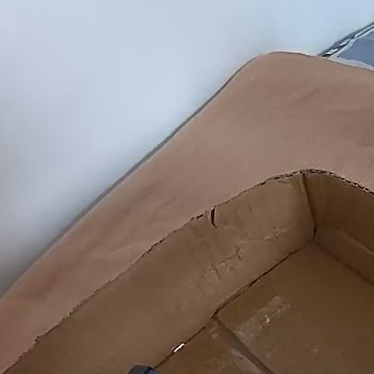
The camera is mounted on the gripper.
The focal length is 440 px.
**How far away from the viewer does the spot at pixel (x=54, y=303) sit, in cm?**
~31.9 centimetres

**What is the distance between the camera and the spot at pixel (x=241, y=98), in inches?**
~17.2 inches

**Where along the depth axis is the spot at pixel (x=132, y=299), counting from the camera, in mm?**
~226 millimetres

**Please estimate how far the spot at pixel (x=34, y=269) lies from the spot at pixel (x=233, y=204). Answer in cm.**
~20.5 centimetres

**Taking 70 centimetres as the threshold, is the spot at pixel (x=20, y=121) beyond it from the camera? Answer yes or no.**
No

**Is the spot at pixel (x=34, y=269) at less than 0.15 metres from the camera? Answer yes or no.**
No

